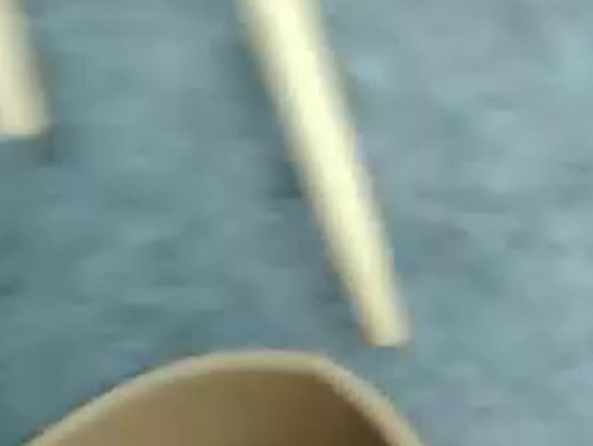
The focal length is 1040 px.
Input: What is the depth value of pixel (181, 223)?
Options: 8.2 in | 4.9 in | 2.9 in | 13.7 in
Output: 4.9 in
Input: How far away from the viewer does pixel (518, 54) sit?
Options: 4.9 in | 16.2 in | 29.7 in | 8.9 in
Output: 4.9 in
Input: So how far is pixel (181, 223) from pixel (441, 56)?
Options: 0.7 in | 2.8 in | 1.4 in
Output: 1.4 in
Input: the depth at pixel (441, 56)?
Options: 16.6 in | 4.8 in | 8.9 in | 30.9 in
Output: 4.8 in
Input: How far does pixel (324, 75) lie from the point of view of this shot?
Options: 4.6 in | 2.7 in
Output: 4.6 in
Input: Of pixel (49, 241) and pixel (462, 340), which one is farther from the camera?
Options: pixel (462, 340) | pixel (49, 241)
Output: pixel (462, 340)
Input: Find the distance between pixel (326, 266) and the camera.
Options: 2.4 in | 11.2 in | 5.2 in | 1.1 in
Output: 5.2 in
